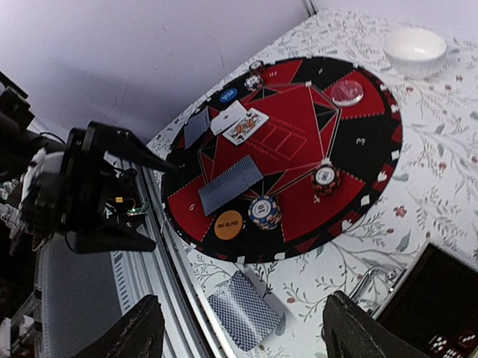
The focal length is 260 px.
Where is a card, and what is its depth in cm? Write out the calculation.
Pixel: (246, 127)
Edge pixels: (230, 140), (260, 112)
Size in pixels = sqrt((260 - 230)^2 + (140 - 112)^2) = 41 px
Actual size ≈ 8.4 cm
Distance from the camera = focal length * actual size / size in pixels = 260 * 8.4 / 41 = 53.3 cm
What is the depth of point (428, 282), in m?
0.20
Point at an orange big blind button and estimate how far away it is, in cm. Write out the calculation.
Pixel: (228, 227)
Edge pixels: (217, 236), (239, 214)
Size in pixels = sqrt((239 - 217)^2 + (236 - 214)^2) = 31 px
Actual size ≈ 4.8 cm
Distance from the camera = focal length * actual size / size in pixels = 260 * 4.8 / 31 = 40.3 cm
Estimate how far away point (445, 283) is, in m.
0.18
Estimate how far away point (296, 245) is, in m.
0.32
